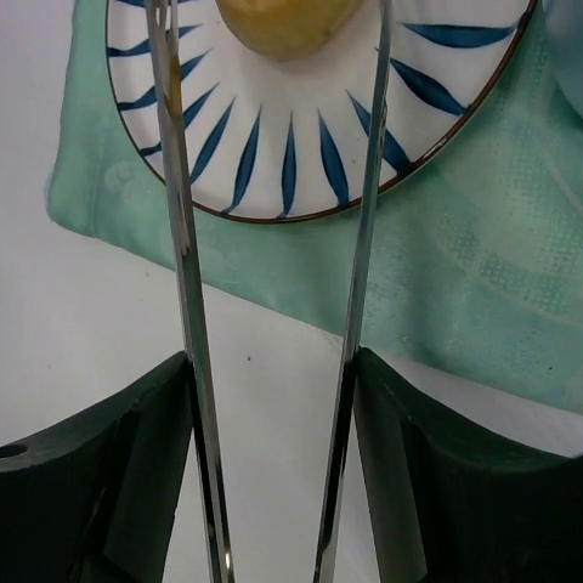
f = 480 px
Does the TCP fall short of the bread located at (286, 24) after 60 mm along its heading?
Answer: yes
